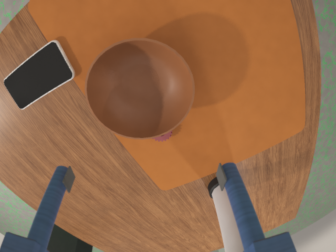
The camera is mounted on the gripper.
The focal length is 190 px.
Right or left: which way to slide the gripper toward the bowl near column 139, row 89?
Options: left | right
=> left
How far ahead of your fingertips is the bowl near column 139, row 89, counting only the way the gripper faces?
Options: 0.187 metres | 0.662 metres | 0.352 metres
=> 0.187 metres
